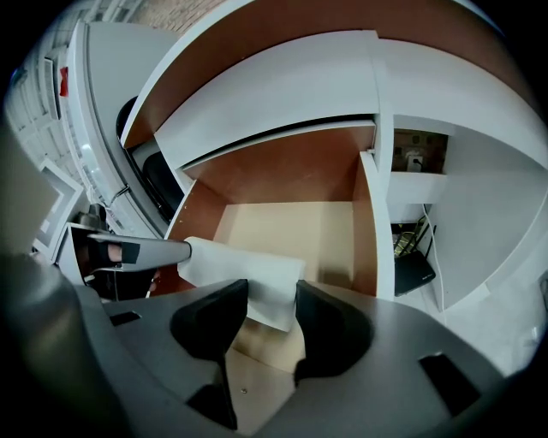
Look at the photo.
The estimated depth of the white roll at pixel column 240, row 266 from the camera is 114 millimeters.
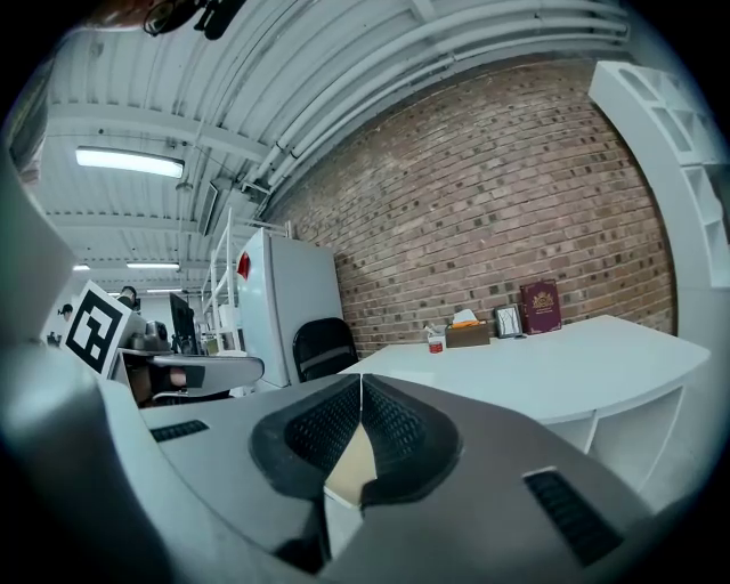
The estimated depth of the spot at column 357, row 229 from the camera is 1241 millimeters.
